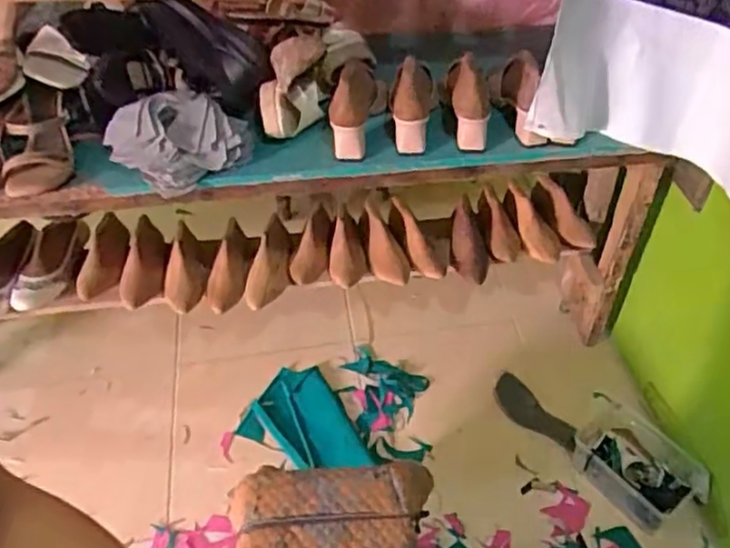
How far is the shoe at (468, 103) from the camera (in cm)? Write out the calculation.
Edge pixels: (465, 53), (477, 152)
Physical size across the line of sight ≈ 17.5 cm
Size in the image = sqrt((477 - 465)^2 + (152 - 53)^2) = 100 px
Focal length ≈ 670 px
Distance = focal length * physical size / size in the image = 670 * 17.5 / 100 = 117.2 cm
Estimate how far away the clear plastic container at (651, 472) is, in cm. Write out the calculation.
Edge pixels: (597, 408), (706, 502)
Physical size across the line of sight ≈ 30.2 cm
Size in the image = sqrt((706 - 597)^2 + (502 - 408)^2) = 144 px
Distance = focal length * physical size / size in the image = 670 * 30.2 / 144 = 140.5 cm
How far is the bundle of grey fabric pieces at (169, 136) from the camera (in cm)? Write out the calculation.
Edge pixels: (112, 161), (218, 103)
Physical size across the line of sight ≈ 18.8 cm
Size in the image = sqrt((218 - 112)^2 + (161 - 103)^2) = 121 px
Distance = focal length * physical size / size in the image = 670 * 18.8 / 121 = 104.1 cm
